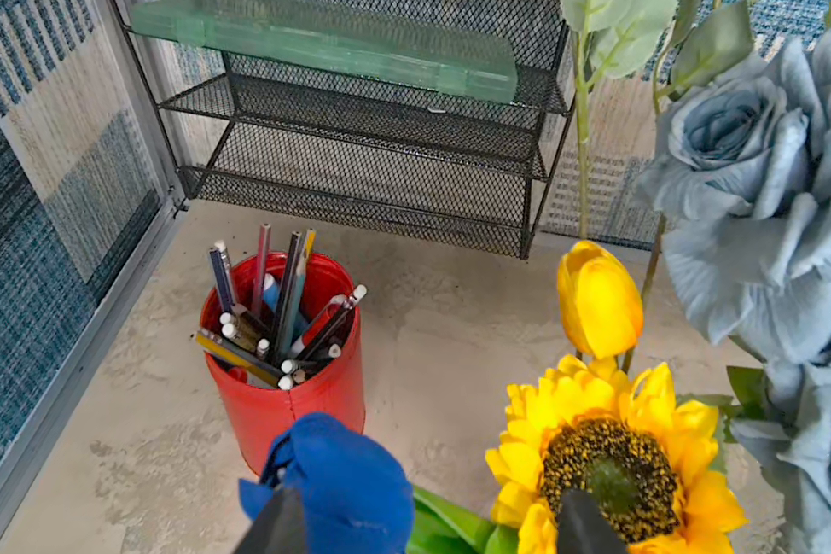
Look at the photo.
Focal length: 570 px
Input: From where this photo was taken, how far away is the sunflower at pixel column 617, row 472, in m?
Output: About 0.218 meters.
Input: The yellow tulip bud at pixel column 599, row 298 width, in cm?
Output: About 3.2 centimeters.
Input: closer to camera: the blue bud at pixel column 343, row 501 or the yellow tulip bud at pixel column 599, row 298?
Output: The blue bud.
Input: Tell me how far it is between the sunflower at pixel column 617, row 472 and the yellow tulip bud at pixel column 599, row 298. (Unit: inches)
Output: About 2.4 inches.
